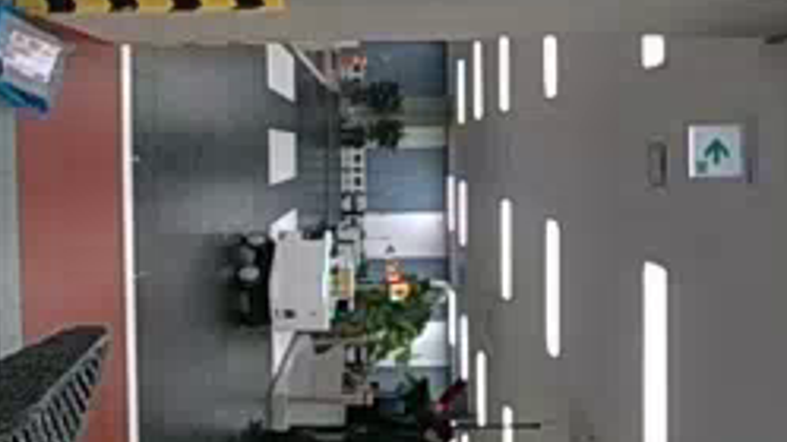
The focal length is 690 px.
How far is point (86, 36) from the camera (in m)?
2.577
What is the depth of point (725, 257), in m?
3.186
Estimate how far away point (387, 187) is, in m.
11.764
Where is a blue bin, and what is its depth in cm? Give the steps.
Pixel: (26, 61)
Edge pixels: (26, 20), (26, 108)
Size in pixels = 108 - 20 = 88 px
Physical size ~ 25.3 cm
Depth = focal length * physical size / size in pixels = 690 * 25.3 / 88 = 198.4 cm
